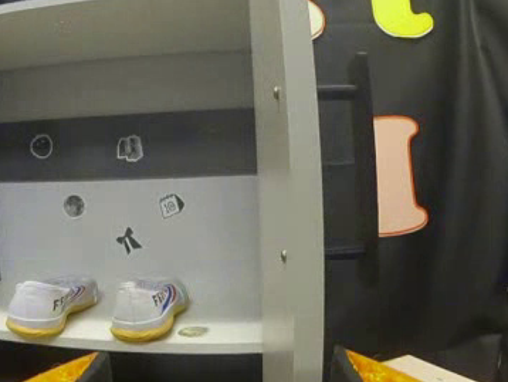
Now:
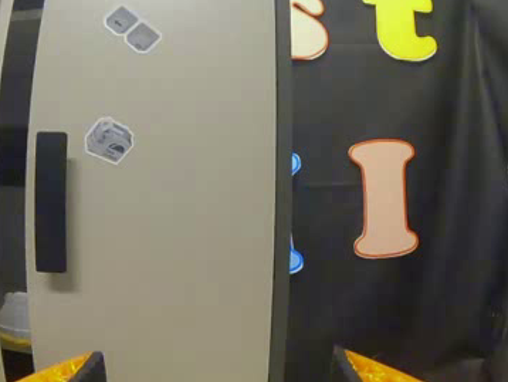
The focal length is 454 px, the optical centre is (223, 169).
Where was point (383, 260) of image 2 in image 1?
[395, 238]
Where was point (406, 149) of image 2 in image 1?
[409, 125]
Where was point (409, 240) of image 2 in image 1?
[419, 217]
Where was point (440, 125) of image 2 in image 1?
[442, 100]
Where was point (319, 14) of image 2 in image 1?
out of view
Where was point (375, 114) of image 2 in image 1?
[376, 92]
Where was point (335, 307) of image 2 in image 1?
[348, 287]
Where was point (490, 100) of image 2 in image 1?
[490, 74]
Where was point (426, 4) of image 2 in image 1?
out of view
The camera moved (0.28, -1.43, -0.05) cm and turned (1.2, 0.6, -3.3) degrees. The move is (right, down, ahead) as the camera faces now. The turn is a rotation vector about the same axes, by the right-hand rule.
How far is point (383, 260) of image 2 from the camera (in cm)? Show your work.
In image 1: (395, 238)
Lens distortion: too large to triangulate
Estimated depth ~ 104.9 cm
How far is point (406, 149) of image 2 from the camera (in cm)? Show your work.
In image 1: (409, 125)
Lens distortion: too large to triangulate
Estimated depth ~ 106.3 cm
